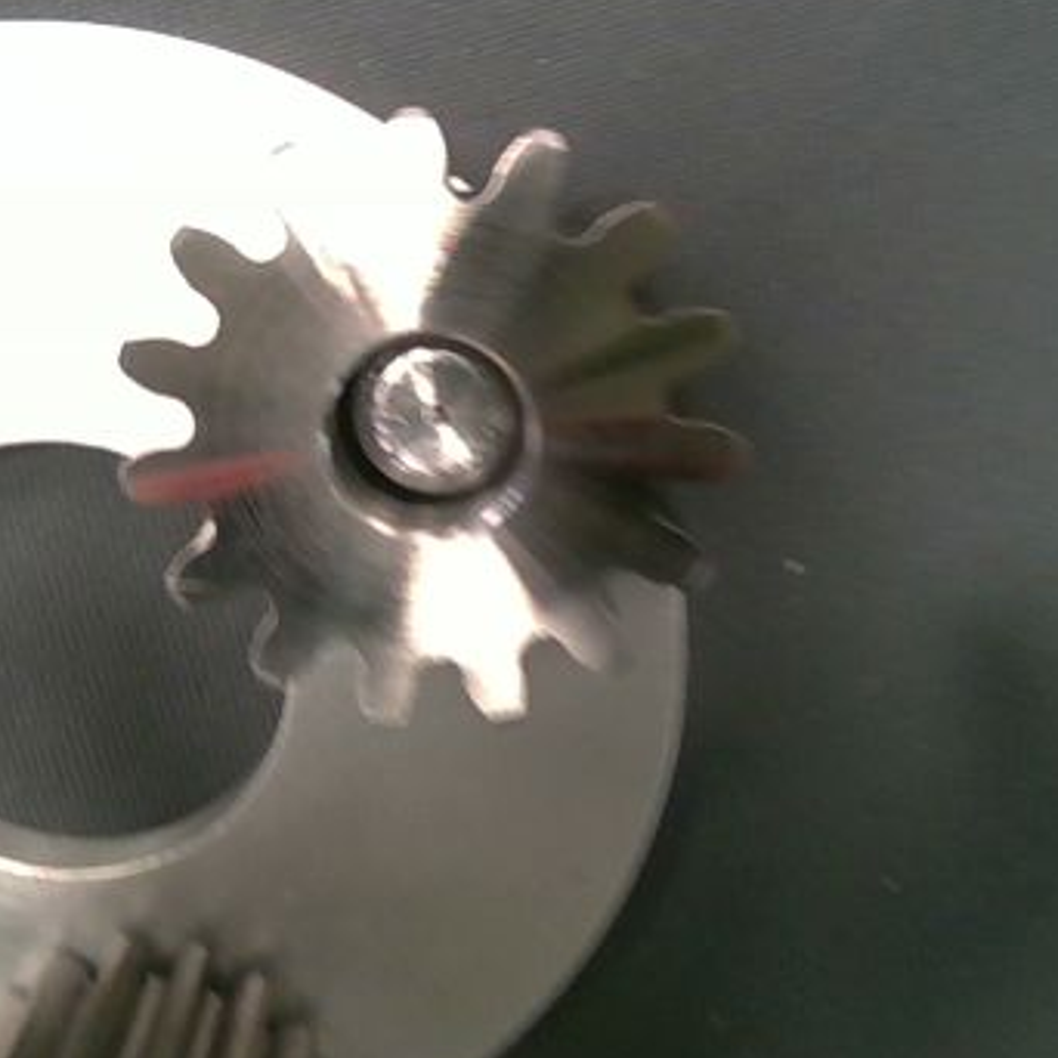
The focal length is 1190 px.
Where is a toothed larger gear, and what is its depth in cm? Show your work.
Pixel: (428, 394)
Endpoints: (266, 592), (603, 217)
Apparent size = sqrt((603 - 266)**2 + (592 - 217)**2) = 504 px
Physical size ~ 4.0 cm
Depth = focal length * physical size / apparent size = 1190 * 4.0 / 504 = 9.4 cm
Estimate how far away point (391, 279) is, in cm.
9.2
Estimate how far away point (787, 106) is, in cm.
12.9
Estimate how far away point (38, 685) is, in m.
0.138
